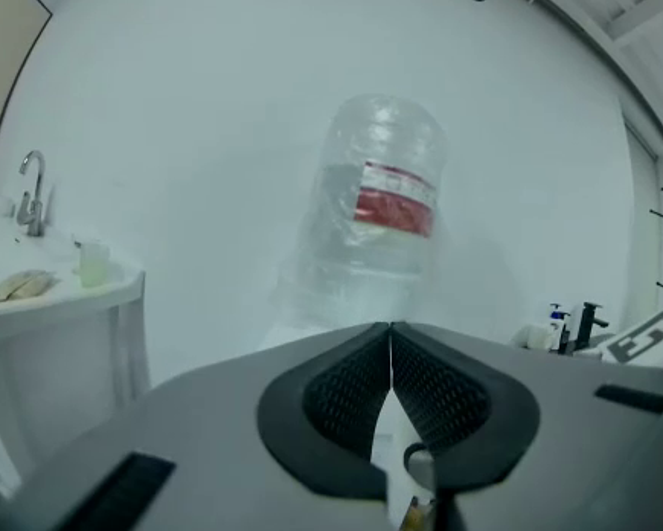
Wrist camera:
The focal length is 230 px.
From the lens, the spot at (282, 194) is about 569 mm away.
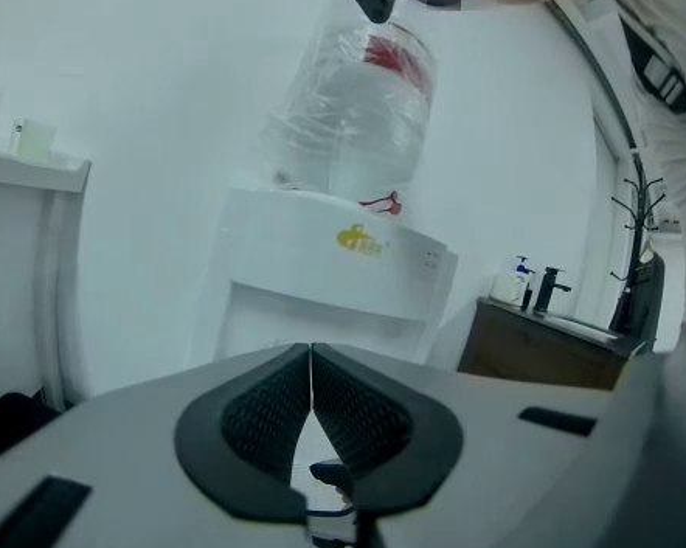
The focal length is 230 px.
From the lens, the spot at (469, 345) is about 765 mm away.
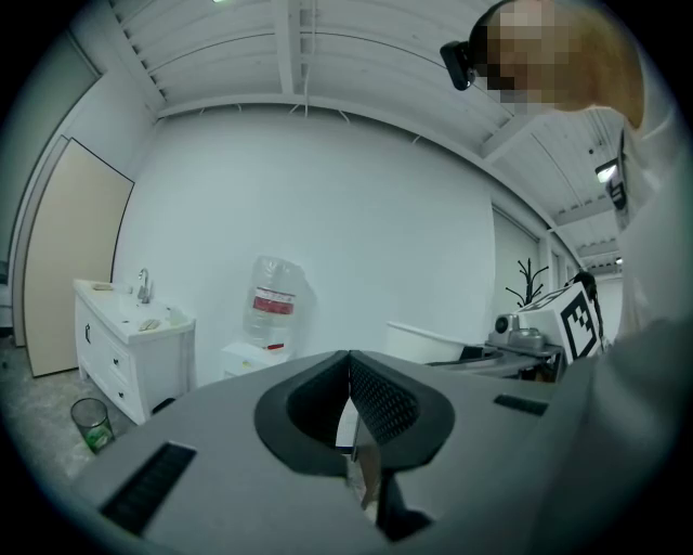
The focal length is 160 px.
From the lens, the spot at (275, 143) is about 1037 mm away.
